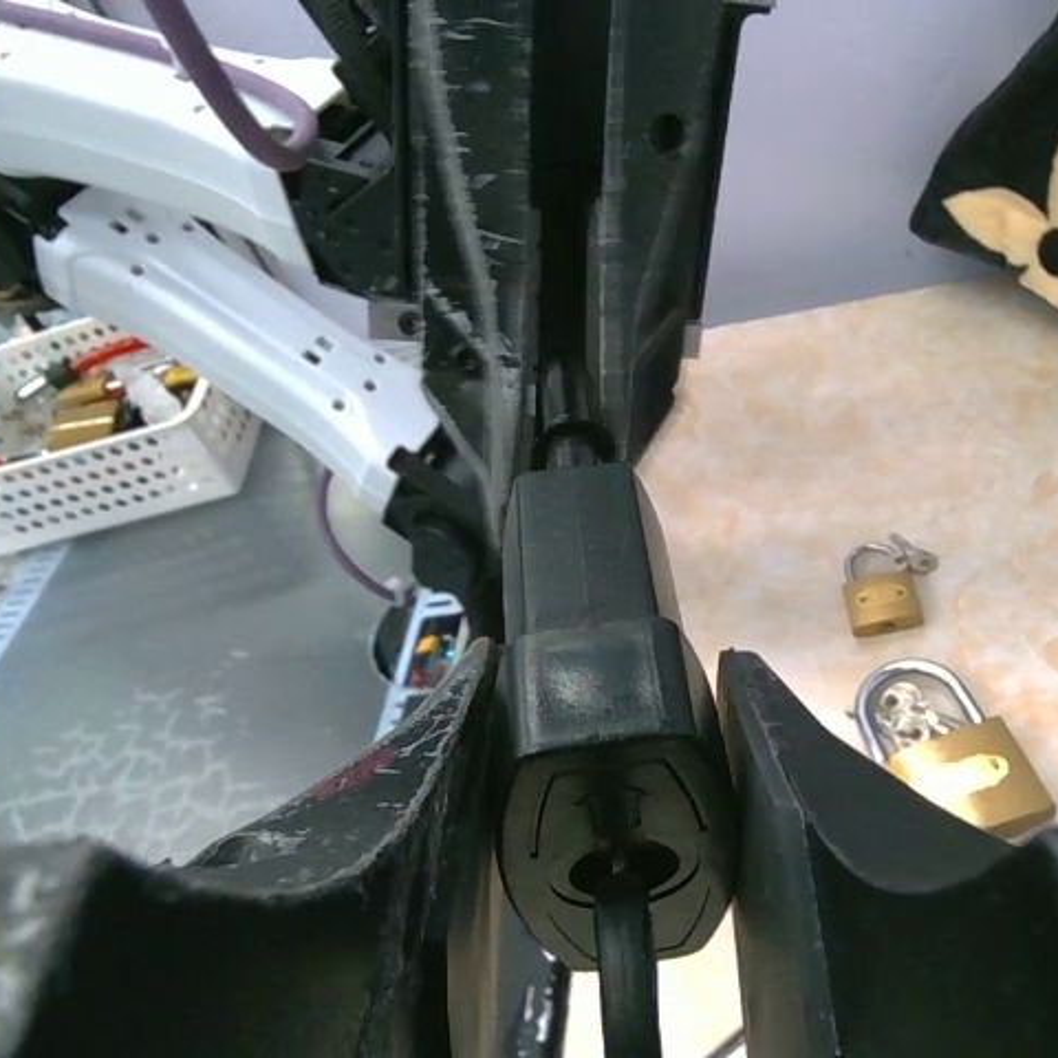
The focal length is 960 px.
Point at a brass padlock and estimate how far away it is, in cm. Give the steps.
Location: (882, 594)
Endpoints: (846, 594), (915, 582)
Size in pixels = √((915 - 846)² + (594 - 582)²) = 70 px
Actual size ≈ 3.7 cm
Distance = focal length × actual size / size in pixels = 960 × 3.7 / 70 = 50.7 cm
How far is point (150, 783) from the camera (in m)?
0.57
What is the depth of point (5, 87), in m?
0.36
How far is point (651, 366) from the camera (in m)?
0.18
